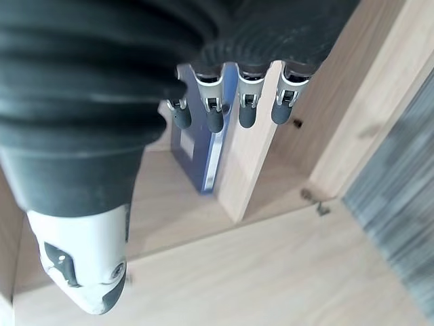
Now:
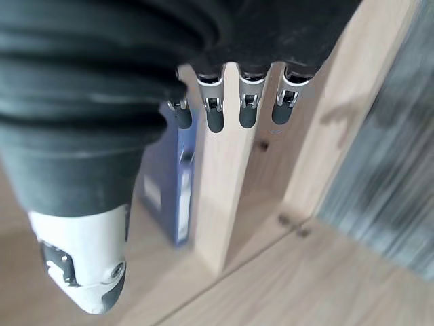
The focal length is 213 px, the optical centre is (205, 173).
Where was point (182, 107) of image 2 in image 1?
on the gripper
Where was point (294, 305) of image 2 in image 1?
[301, 265]
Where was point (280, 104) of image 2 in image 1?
on the gripper
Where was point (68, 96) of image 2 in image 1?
on the gripper
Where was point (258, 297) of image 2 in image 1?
[269, 249]
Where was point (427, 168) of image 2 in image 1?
out of view
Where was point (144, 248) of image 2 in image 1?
[174, 190]
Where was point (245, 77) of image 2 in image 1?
on the gripper
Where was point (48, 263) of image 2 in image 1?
on the gripper
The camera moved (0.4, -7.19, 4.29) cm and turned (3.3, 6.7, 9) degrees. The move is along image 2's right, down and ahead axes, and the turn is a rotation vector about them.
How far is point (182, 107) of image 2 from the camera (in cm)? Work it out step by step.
In image 1: it moves with the camera, so can't triangulate
Depth by eye ≈ 15.5 cm
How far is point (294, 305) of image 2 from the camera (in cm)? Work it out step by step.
In image 1: (301, 265)
Lens distortion: small
Without the rotation = (301, 265) rotated by (-3.3, -6.7, -9) degrees = (288, 261)
Parallax in y = 261 - 305 = -44 px
Pixels from centre = 261 - 173 = 88 px
Depth = (focal length * move down - pixels from centre * move ahead) / parallax = (213 * (-7.19) - 88 * 4.29) / (-44) = (-1531.47 - 377.52) / (-44) = -1908.99 / (-44) = 43.4 cm
